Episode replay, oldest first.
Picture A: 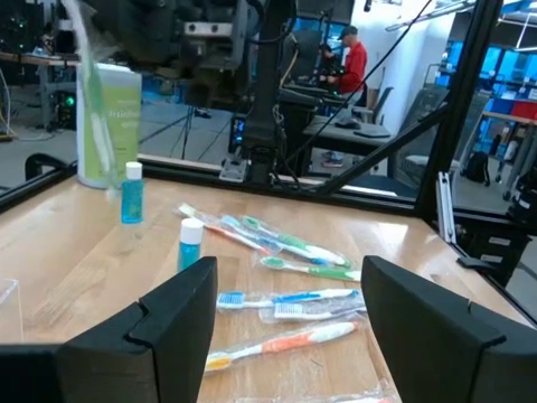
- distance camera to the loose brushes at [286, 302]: 40.6 centimetres
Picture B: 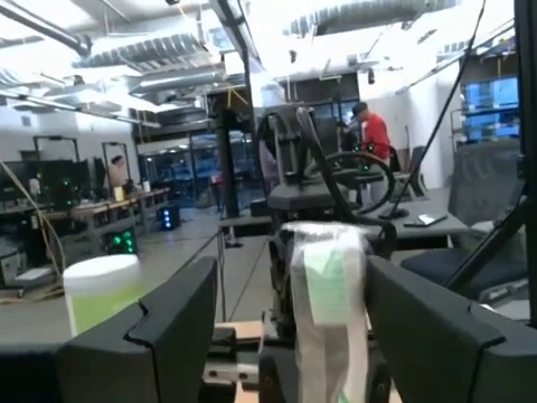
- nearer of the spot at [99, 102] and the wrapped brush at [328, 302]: the wrapped brush at [328, 302]
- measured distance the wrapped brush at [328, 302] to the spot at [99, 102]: 619.3 centimetres
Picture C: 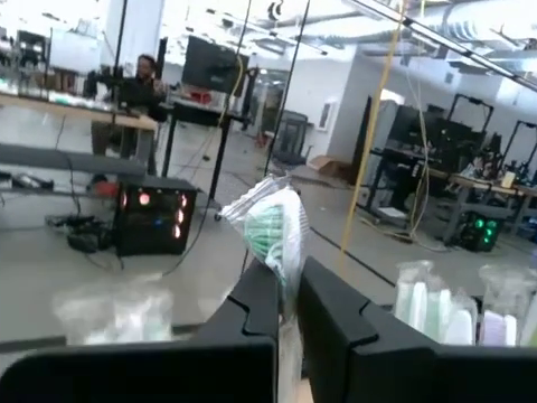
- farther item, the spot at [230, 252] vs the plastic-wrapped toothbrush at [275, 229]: the spot at [230, 252]
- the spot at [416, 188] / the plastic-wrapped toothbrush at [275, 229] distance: 498.6 centimetres
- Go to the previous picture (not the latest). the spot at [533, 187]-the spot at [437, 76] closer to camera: the spot at [533, 187]
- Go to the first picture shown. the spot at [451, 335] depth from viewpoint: 6.5 centimetres
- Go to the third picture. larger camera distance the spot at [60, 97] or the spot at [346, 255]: the spot at [346, 255]
